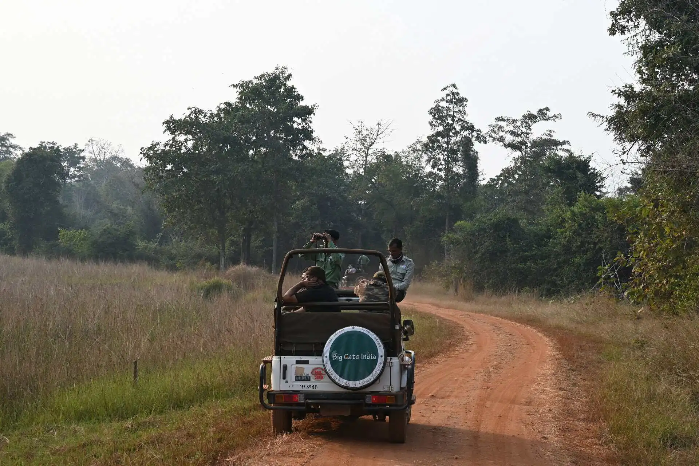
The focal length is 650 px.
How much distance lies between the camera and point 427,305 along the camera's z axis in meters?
24.8

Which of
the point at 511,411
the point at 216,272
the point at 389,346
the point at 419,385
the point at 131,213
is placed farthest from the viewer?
the point at 131,213

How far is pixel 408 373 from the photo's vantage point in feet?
20.5

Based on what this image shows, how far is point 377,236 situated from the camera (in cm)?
5053

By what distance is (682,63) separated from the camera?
37.3 ft

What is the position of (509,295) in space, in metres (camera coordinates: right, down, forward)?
(6.55, 2.57, 26.80)

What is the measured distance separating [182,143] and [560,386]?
26.6 metres

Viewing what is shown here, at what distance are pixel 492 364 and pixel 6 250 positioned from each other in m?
39.4

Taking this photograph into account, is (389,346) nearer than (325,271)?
Yes

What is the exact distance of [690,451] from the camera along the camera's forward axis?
6316mm

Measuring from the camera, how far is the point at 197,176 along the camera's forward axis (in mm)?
32188

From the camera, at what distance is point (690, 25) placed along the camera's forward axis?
11.1 metres

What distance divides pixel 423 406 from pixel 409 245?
40.3 meters

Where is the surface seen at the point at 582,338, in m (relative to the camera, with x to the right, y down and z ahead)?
(5.29, 2.39, 14.85)

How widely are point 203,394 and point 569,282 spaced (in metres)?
20.0

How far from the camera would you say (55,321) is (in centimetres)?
1103

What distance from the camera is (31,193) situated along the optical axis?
134ft

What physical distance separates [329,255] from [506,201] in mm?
39521

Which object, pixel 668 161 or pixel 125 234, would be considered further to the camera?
pixel 125 234

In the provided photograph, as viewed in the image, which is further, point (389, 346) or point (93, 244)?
point (93, 244)

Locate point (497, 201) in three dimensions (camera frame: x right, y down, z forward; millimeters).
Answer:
(11003, -2314, 48594)

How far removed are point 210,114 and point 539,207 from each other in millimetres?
21422

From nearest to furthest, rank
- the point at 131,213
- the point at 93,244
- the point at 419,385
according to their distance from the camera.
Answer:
the point at 419,385, the point at 93,244, the point at 131,213
